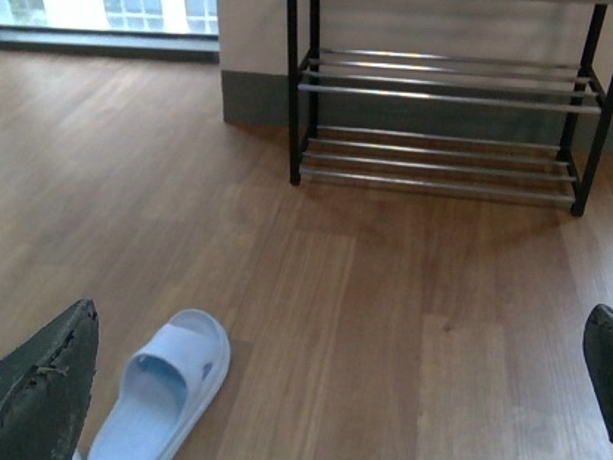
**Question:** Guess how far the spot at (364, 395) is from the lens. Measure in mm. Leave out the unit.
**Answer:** 714

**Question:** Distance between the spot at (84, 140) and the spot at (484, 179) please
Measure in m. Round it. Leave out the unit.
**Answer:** 0.82

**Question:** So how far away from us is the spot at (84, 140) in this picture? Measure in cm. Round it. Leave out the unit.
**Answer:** 122

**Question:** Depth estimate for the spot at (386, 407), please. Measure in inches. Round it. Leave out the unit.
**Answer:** 28

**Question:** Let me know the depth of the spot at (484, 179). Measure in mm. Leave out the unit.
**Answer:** 1113

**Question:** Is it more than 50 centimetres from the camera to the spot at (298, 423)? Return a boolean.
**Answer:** true

